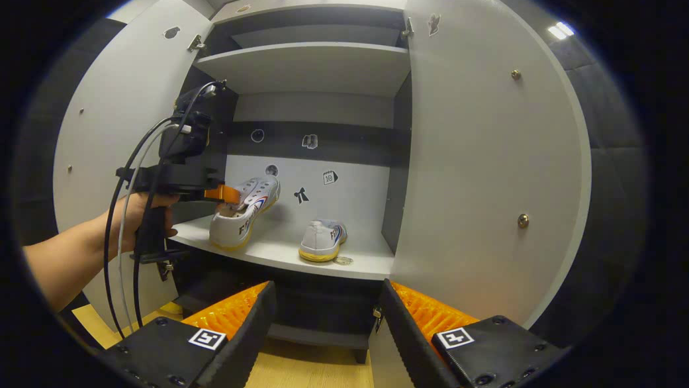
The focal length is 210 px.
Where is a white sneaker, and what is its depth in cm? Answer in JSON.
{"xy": [325, 234], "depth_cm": 34.8}
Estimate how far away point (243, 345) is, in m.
0.07
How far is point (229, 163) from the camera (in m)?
0.60
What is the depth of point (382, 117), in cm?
55.0
